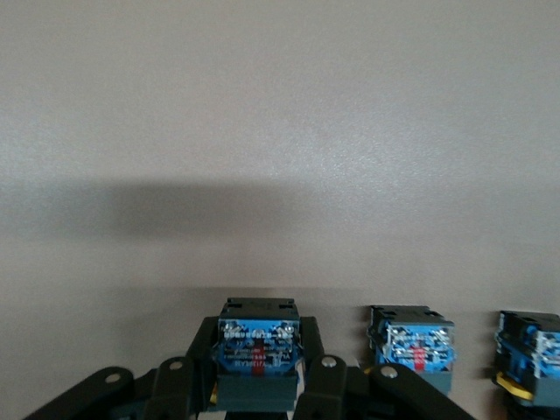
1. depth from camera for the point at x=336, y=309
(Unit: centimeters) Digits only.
18.6
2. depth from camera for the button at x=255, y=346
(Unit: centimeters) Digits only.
13.5
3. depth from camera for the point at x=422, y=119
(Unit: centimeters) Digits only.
18.0
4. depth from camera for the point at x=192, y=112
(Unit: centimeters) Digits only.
17.5
